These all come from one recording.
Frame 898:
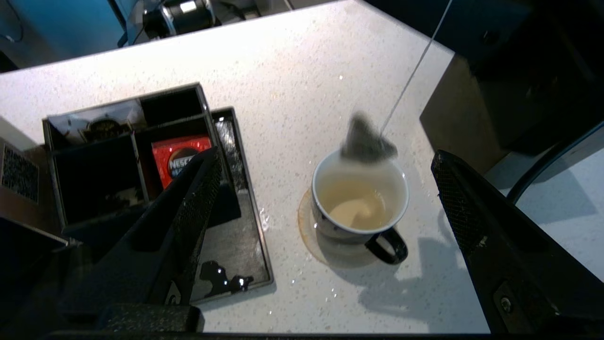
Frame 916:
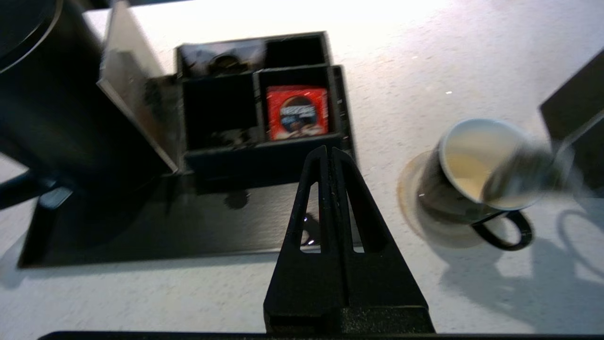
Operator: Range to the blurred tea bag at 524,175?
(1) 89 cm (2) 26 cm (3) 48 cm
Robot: 2
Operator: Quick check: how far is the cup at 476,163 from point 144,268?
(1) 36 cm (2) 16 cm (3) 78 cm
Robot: 1
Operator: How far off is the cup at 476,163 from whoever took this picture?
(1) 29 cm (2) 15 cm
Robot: 1
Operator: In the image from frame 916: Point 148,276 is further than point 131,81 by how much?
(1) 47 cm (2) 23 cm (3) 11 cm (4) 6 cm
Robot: 4
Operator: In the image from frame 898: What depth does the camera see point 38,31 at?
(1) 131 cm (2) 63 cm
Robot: 1
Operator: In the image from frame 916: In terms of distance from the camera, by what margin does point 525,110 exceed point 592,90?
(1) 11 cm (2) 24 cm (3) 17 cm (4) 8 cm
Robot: 4
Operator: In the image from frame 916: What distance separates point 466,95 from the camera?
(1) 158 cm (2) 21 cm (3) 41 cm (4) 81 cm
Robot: 3
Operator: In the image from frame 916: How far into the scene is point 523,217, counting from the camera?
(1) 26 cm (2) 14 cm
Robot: 1
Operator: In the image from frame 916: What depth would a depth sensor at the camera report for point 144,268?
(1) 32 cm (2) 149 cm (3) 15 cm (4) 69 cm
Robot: 1
